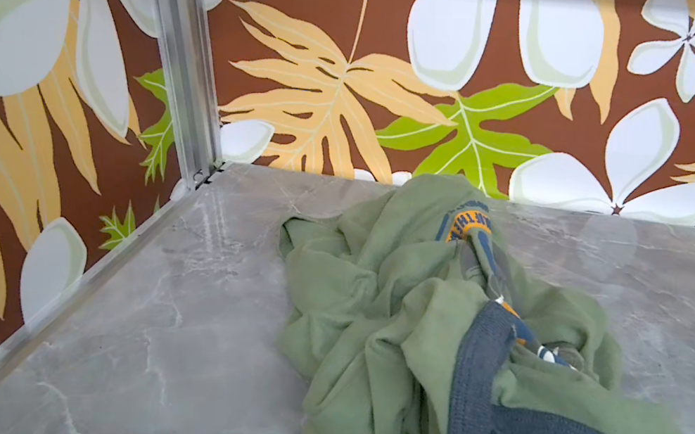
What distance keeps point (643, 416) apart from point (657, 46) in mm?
362

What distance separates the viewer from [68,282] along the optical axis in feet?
1.41

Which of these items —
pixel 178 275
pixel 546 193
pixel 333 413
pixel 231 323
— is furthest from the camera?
pixel 546 193

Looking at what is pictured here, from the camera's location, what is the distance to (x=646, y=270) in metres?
0.38

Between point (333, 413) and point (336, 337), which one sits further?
point (336, 337)

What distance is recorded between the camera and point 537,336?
268 millimetres

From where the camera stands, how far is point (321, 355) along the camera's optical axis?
25.8 cm

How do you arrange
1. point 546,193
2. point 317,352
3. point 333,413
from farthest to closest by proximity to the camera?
point 546,193, point 317,352, point 333,413

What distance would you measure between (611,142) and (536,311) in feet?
0.88

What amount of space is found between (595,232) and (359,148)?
26.4 centimetres

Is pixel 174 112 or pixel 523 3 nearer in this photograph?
pixel 523 3

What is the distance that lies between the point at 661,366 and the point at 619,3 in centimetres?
30.0

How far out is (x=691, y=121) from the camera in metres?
0.44

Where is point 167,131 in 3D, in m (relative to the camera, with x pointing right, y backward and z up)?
(-0.197, -0.545, 0.087)

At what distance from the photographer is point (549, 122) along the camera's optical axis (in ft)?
1.57

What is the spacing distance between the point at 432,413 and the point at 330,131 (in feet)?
1.30

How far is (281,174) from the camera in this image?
20.40 inches

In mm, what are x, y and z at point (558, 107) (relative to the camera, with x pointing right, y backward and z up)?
(216, -469, 104)

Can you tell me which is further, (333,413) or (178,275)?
(178,275)

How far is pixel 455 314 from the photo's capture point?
8.32 inches

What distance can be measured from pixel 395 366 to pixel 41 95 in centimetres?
33.7

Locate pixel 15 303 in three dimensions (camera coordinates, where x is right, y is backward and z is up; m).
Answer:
(-0.252, -0.381, -0.063)

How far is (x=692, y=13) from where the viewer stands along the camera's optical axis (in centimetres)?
40.3
